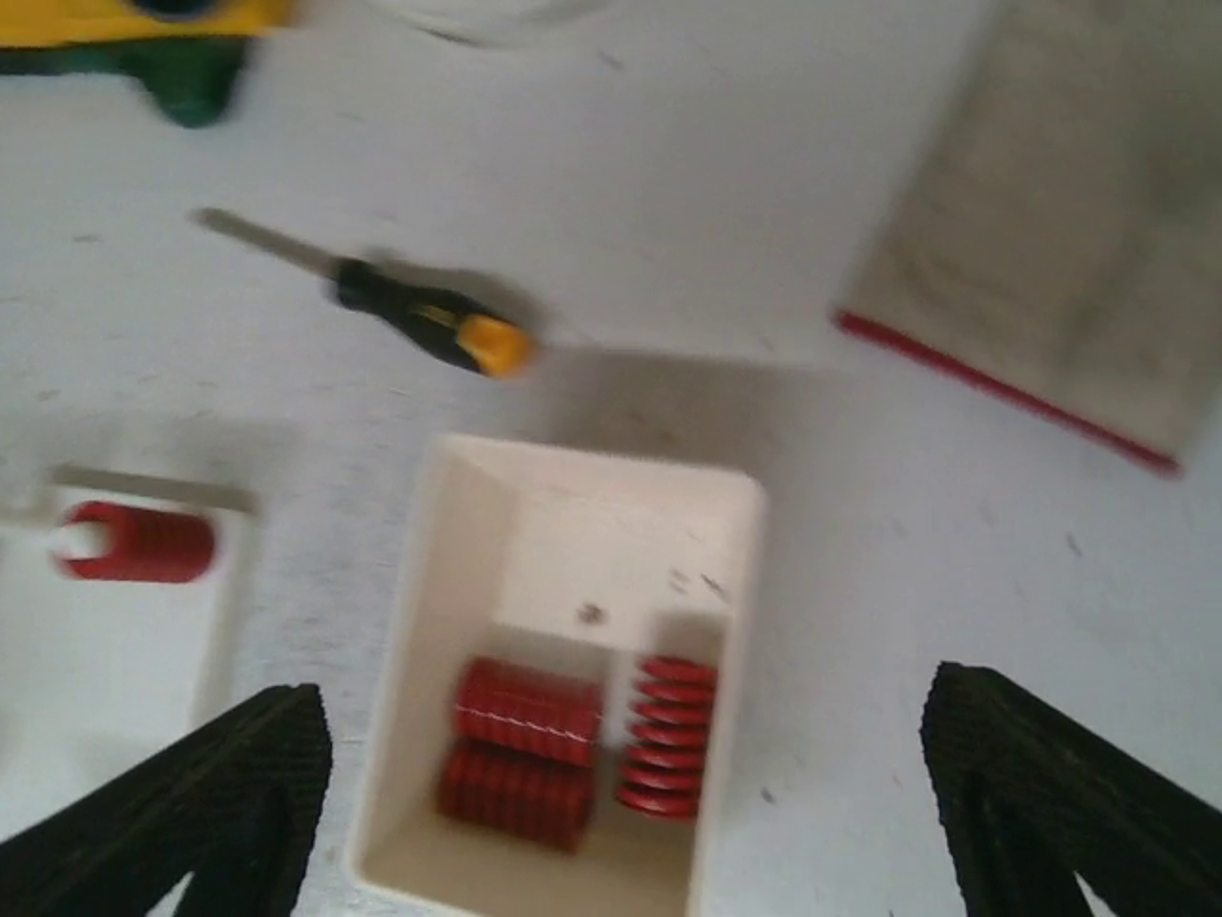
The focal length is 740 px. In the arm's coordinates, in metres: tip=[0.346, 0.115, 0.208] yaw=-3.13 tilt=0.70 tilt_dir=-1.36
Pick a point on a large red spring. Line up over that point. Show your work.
Large red spring: at (663, 763)
Where the gripper would land: (703, 650)
Offset right in the picture ≈ -0.013 m
Offset up in the picture ≈ -0.037 m
Picture right, in the arm's axes = (cos(yaw), sin(yaw)) = (cos(-3.13), sin(-3.13)) = (-1.000, -0.012)
Picture up, in the arm's axes = (-sin(yaw), cos(yaw)) = (0.012, -1.000)
Move = offset right × picture right + offset up × picture up = -0.013 × (-1.000, -0.012) + (-0.037) × (0.012, -1.000) = (0.013, 0.037) m
New position = tip + move = (0.346, 0.115) + (0.013, 0.037) = (0.359, 0.152) m
Distance to move = √(0.013² + 0.037²) = 0.039 m
Lined up already (within 0.02 m)? 0.039 ≥ 0.02, so no
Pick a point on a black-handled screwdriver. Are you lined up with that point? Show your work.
Black-handled screwdriver: at (472, 339)
Where the gripper would land: (703, 650)
Offset right in the picture ≈ -0.087 m
Offset up in the picture ≈ 0.122 m
Picture right, in the arm's axes = (cos(yaw), sin(yaw)) = (cos(-3.13), sin(-3.13)) = (-1.000, -0.012)
Picture up, in the arm's axes = (-sin(yaw), cos(yaw)) = (0.012, -1.000)
Move = offset right × picture right + offset up × picture up = -0.087 × (-1.000, -0.012) + 0.122 × (0.012, -1.000) = (0.088, -0.121) m
New position = tip + move = (0.346, 0.115) + (0.088, -0.121) = (0.434, -0.006) m
Distance to move = √(0.088² + (-0.121)²) = 0.150 m
Lined up (within 0.02 m)? 0.150 ≥ 0.02, so no
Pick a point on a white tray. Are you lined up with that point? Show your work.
White tray: at (111, 667)
Where the gripper would land: (703, 650)
Offset right in the picture ≈ -0.262 m
Offset up in the picture ≈ -0.010 m
Picture right, in the arm's axes = (cos(yaw), sin(yaw)) = (cos(-3.13), sin(-3.13)) = (-1.000, -0.012)
Picture up, in the arm's axes = (-sin(yaw), cos(yaw)) = (0.012, -1.000)
Move = offset right × picture right + offset up × picture up = -0.262 × (-1.000, -0.012) + (-0.010) × (0.012, -1.000) = (0.262, 0.013) m
New position = tip + move = (0.346, 0.115) + (0.262, 0.013) = (0.608, 0.128) m
Distance to move = √(0.262² + 0.013²) = 0.262 m
Lined up (within 0.02 m)? 0.262 ≥ 0.02, so no
